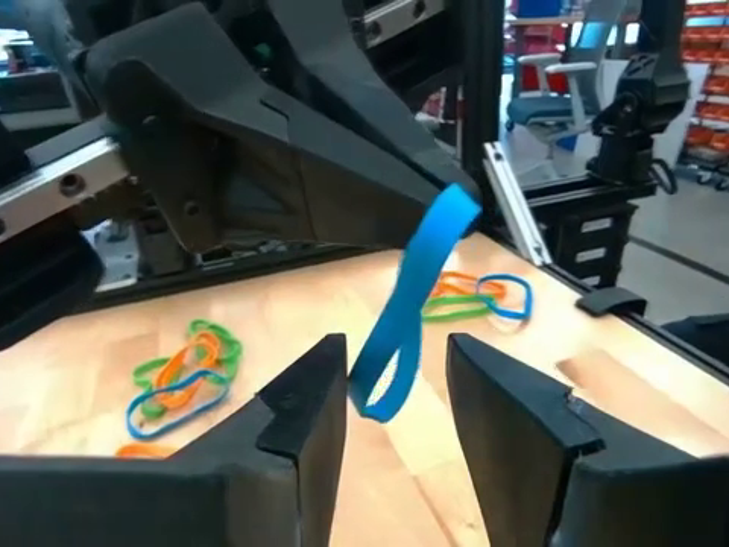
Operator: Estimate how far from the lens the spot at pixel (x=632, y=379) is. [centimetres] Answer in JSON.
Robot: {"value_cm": 35.0}
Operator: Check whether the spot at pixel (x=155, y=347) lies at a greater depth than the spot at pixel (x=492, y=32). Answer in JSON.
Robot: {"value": false}
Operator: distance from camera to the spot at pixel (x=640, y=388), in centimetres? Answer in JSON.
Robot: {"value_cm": 34.2}
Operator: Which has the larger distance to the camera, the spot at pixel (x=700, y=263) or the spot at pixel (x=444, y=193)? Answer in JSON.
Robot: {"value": "spot at pixel (x=700, y=263)"}
